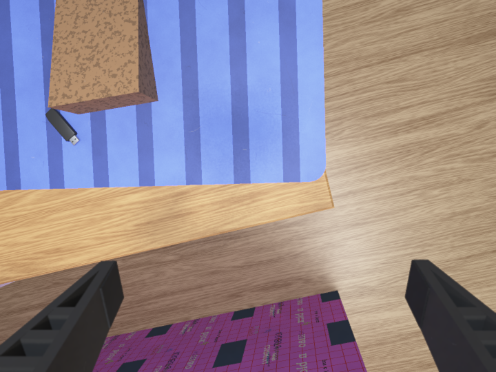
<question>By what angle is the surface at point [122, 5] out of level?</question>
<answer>21°</answer>
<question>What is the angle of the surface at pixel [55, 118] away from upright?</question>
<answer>89°</answer>
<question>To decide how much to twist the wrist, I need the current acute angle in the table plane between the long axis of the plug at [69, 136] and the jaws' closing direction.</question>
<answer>49°</answer>
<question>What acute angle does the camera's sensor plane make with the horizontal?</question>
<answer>7°</answer>
